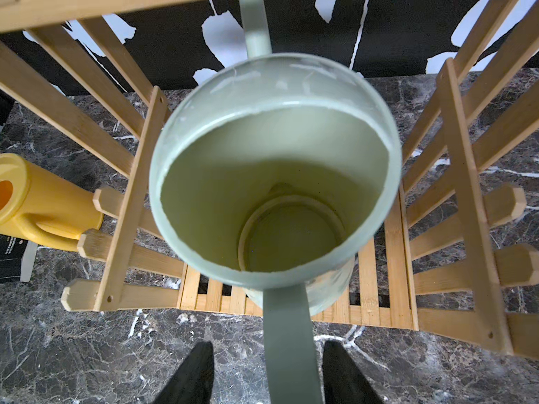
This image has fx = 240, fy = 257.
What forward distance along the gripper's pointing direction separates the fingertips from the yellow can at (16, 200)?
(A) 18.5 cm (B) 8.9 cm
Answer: A
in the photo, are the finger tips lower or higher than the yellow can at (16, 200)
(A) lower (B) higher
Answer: A
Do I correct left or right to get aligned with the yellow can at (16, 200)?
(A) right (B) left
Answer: B
